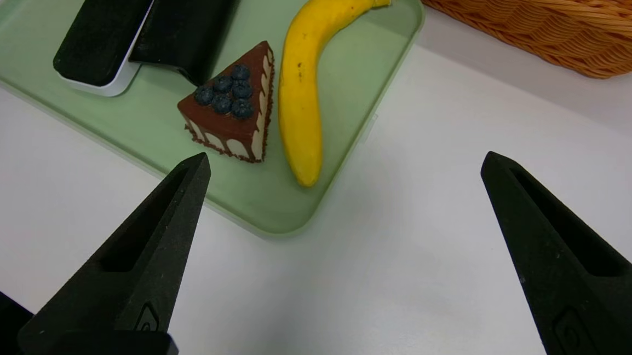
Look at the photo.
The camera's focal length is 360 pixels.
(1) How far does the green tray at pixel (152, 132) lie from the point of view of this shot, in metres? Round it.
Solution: About 0.32 metres.
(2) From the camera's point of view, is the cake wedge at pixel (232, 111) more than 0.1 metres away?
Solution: Yes.
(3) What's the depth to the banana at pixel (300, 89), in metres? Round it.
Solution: About 0.28 metres.
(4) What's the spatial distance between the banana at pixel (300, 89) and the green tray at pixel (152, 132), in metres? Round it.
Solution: About 0.14 metres.
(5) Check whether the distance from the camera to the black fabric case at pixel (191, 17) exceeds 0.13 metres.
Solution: Yes.
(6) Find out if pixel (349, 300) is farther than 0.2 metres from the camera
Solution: Yes.
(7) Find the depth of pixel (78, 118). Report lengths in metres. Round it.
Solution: About 0.32 metres.
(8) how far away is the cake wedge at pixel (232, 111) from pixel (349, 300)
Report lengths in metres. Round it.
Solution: About 0.17 metres.
